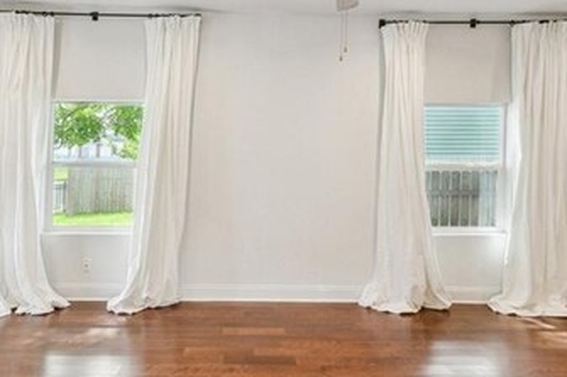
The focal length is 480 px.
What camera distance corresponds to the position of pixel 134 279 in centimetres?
408

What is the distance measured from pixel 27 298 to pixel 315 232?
8.27 feet

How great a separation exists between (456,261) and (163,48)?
3.28 m

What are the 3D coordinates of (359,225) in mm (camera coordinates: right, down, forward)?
(690, 329, 4446)

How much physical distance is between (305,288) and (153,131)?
1975mm

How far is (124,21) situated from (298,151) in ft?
6.45

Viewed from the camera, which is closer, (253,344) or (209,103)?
(253,344)

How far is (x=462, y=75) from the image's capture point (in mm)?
4385

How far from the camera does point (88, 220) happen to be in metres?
4.38

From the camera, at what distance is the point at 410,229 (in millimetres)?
4241

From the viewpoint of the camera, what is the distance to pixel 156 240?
4173 mm

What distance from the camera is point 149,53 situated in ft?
13.5

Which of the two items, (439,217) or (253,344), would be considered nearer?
(253,344)

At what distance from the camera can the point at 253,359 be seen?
3.20 m

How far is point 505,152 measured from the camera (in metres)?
4.52

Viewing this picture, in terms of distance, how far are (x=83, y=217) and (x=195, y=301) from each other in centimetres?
129

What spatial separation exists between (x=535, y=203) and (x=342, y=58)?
2.13 meters

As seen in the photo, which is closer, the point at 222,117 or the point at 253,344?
the point at 253,344

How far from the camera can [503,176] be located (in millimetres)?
4543

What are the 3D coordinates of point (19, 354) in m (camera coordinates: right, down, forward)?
(-1.75, 1.08, 3.18)

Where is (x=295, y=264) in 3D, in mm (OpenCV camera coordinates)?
(100, 687, 4461)
